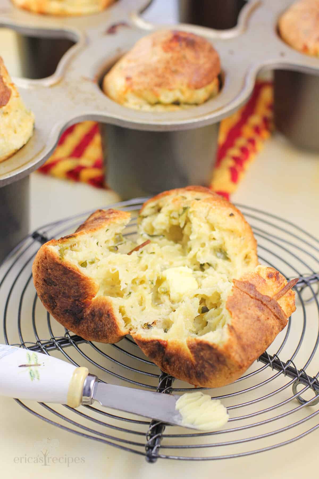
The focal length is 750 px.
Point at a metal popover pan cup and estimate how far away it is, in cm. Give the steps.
Position in the image: (157, 158)
Endpoints: (106, 163), (215, 153)
Size in the image = sqrt((215 - 106)^2 + (163 - 153)^2) = 109 px
True size: about 6.4 cm
Depth = focal length * true size / size in the image = 750 * 6.4 / 109 = 44.0 cm
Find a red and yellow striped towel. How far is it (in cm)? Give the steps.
Position in the image: (229, 152)
Endpoints: (40, 167), (269, 133)
Size in the image = sqrt((269 - 40)^2 + (167 - 133)^2) = 232 px
True size: about 15.4 cm
Depth = focal length * true size / size in the image = 750 * 15.4 / 232 = 49.8 cm
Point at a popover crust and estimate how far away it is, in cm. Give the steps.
Position in the image: (165, 71)
Endpoints: (103, 83), (219, 61)
Size in the image = sqrt((219 - 103)^2 + (83 - 61)^2) = 118 px
True size: about 6.7 cm
Depth = focal length * true size / size in the image = 750 * 6.7 / 118 = 42.6 cm
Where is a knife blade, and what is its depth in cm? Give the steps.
Position in the image: (139, 402)
Endpoints: (93, 391), (194, 428)
Size in the image = sqrt((194 - 93)^2 + (428 - 391)^2) = 108 px
True size: about 4.4 cm
Depth = focal length * true size / size in the image = 750 * 4.4 / 108 = 30.6 cm
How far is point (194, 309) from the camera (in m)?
0.332
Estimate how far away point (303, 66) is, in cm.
44.9
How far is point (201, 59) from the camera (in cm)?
42.8
